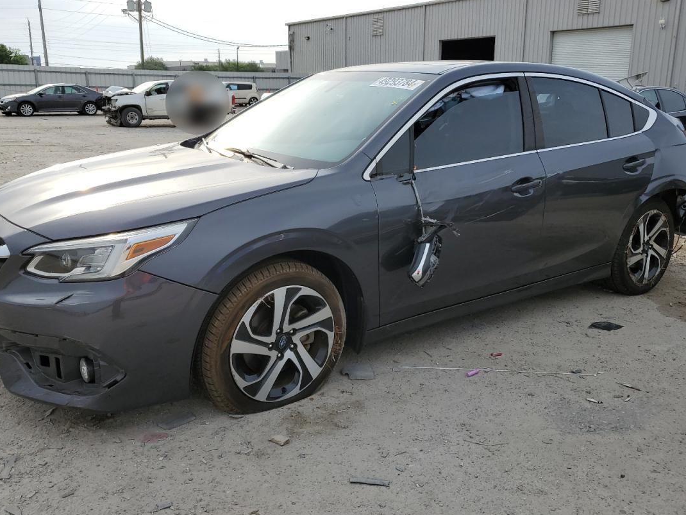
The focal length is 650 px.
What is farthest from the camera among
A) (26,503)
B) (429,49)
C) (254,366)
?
(429,49)

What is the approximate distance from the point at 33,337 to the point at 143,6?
5868 centimetres

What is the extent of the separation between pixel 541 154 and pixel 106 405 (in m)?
2.88

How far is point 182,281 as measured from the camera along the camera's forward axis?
9.17 feet

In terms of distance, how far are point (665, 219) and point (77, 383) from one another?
4.28 m

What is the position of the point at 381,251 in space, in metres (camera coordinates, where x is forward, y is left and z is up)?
(3.39, -0.20, 0.03)

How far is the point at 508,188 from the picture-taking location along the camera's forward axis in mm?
3861

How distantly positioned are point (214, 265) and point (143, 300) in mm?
328

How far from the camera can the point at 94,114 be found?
1236 inches

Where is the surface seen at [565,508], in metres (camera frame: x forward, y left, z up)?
(2.53, -0.87, -0.98)

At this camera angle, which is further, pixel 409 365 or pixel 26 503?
pixel 409 365

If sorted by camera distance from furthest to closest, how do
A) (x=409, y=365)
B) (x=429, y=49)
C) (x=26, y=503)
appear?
(x=429, y=49), (x=409, y=365), (x=26, y=503)

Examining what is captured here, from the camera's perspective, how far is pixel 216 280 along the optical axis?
9.42 feet

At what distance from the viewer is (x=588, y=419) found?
320 cm

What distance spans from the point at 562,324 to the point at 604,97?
64.1 inches

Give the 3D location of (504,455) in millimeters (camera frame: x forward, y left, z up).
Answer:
(2891, -720, -881)

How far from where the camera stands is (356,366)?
148 inches

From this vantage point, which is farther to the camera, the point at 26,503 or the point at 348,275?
the point at 348,275

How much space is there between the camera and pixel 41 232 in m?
2.82

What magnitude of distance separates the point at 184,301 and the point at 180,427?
682 mm

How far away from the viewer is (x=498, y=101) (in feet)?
13.1

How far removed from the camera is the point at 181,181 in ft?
10.7

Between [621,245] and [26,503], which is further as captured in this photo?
[621,245]
